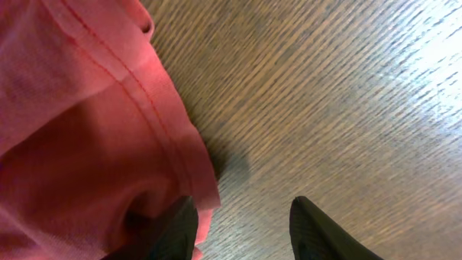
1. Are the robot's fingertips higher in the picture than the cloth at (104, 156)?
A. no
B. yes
A. no
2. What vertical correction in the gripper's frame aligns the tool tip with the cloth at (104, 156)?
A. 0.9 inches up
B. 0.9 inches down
A. 0.9 inches up
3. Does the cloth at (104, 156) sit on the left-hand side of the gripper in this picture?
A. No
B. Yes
B. Yes
